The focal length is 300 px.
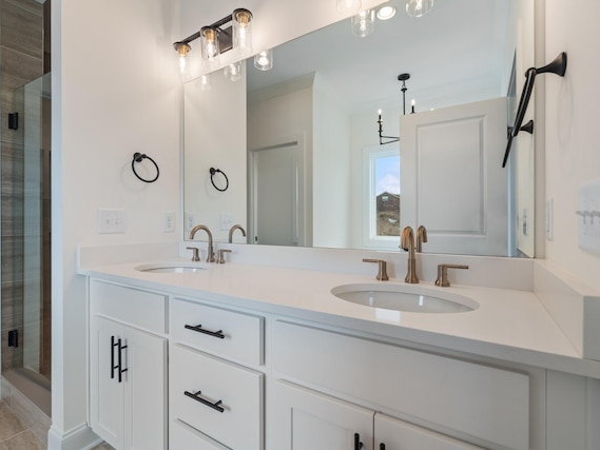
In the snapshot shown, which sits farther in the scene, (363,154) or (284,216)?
(284,216)

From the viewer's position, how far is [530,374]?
1.78ft

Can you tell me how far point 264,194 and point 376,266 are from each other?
716mm

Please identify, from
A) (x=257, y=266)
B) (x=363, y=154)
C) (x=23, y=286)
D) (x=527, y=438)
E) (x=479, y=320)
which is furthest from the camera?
(x=23, y=286)

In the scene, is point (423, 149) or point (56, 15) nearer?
point (423, 149)

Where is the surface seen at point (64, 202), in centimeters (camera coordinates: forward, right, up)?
(138, -108, 10)

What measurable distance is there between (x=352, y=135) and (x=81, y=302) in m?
1.48

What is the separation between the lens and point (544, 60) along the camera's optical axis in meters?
0.88

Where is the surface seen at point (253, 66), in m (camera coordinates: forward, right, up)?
(1.65, -0.25, 0.86)

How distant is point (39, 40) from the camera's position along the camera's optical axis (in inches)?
77.9

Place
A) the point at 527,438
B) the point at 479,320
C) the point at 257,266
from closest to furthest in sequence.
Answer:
1. the point at 527,438
2. the point at 479,320
3. the point at 257,266

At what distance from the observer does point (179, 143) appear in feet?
6.26

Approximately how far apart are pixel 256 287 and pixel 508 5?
4.31 ft

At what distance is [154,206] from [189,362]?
108 cm

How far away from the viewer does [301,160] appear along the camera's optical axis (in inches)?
59.0

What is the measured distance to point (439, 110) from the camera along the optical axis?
1147 mm

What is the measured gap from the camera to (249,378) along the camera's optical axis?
0.85 m

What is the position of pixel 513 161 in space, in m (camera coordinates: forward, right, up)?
(1.04, 0.71, 0.21)

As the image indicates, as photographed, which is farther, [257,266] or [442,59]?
[257,266]

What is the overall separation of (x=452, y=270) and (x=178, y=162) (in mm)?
1643

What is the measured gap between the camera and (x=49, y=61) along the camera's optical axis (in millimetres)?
2014

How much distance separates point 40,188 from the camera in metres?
1.76

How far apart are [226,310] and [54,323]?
42.7 inches
